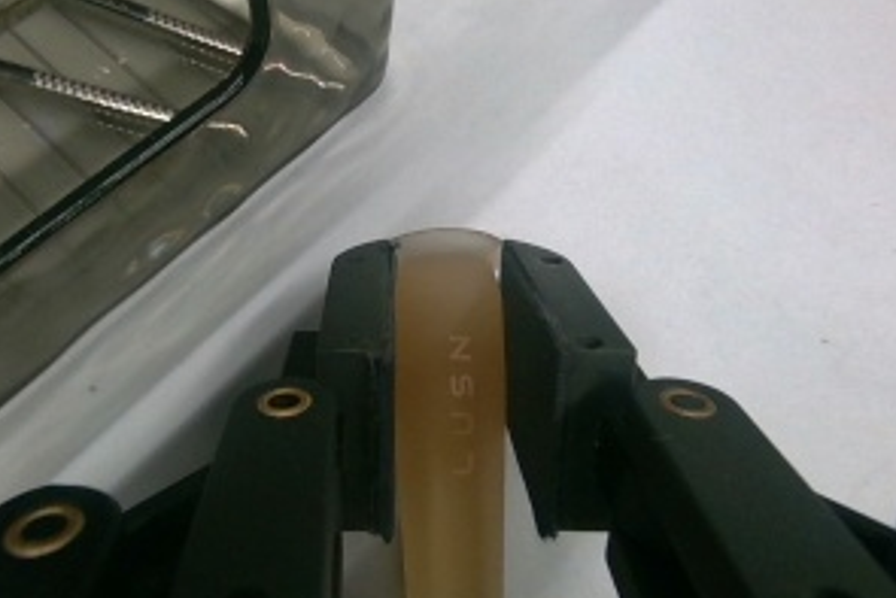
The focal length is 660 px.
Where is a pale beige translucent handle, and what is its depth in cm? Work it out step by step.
Location: (451, 374)
Edge pixels: (396, 424), (502, 424)
Apparent size = 502 - 396 = 106 px
Real size ~ 1.3 cm
Depth = focal length * real size / apparent size = 660 * 1.3 / 106 = 8.1 cm
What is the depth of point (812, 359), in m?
0.117
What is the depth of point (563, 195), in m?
0.128
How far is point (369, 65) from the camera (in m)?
0.123
